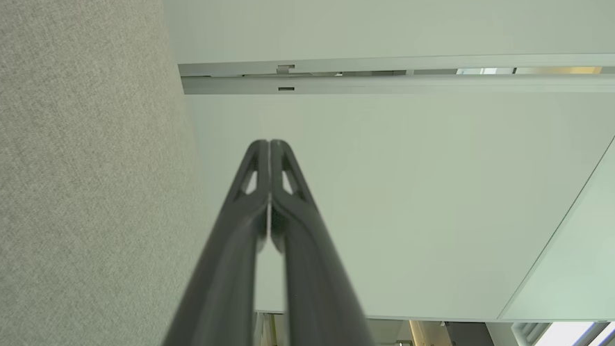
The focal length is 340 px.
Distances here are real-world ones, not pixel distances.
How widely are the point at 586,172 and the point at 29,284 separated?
3.940 feet

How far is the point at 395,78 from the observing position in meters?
0.75

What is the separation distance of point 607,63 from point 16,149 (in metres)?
1.04

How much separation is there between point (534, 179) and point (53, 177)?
42.94 inches

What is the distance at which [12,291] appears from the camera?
0.15 metres

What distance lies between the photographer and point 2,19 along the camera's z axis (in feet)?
0.44

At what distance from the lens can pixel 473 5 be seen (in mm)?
654

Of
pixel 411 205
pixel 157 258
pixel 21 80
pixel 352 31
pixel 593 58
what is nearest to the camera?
pixel 21 80

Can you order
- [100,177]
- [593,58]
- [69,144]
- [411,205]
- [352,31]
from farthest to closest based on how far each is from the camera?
[411,205] → [593,58] → [352,31] → [100,177] → [69,144]

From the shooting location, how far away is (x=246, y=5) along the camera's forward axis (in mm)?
595

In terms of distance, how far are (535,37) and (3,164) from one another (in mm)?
882

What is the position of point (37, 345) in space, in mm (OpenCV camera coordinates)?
(-147, 96, 172)

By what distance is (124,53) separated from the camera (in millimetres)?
246

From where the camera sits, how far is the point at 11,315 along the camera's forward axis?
0.507 ft

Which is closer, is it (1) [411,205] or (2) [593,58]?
(2) [593,58]

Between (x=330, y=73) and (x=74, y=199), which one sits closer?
(x=74, y=199)

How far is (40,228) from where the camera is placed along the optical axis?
0.554 ft

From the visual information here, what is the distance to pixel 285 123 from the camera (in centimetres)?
77.5

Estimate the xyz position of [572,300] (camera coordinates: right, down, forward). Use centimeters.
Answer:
(97.9, 46.8, 140.5)

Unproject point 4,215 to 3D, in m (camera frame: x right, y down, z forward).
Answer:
(-0.146, 0.022, 0.146)

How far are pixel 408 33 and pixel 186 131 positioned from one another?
500mm

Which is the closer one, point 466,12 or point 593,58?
point 466,12

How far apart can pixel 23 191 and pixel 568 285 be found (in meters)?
1.64
